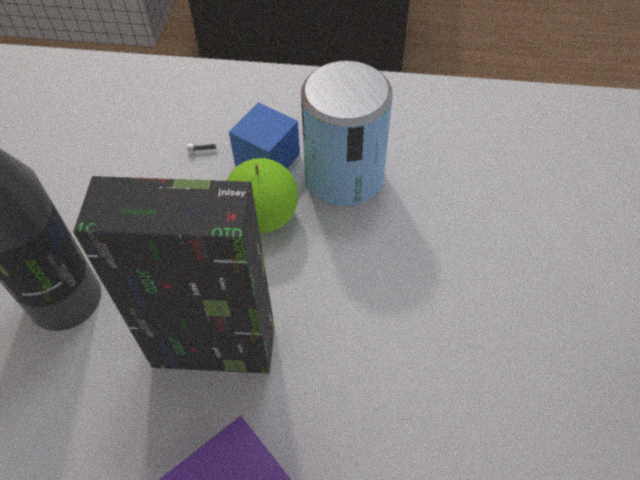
From where the picture was taken, the box at (182, 269) is about 36.7 centimeters away.
The camera's distance to point (295, 110) is greater than its distance to point (455, 247) by 9.8 centimeters.
Of the two, the can at (345, 131) and point (303, 53), the farther is point (303, 53).
The range from the camera to the block at (265, 137) is 56.7 centimeters.
Measured from the camera, point (519, 470) is 44.5 centimeters away.
For point (288, 361) versus point (218, 185), closer to the camera is point (218, 185).
The distance from the can at (345, 131) to the box at (182, 269) is 19.1 centimeters.
Point (324, 265) lies at roughly 54.3 centimeters from the camera.
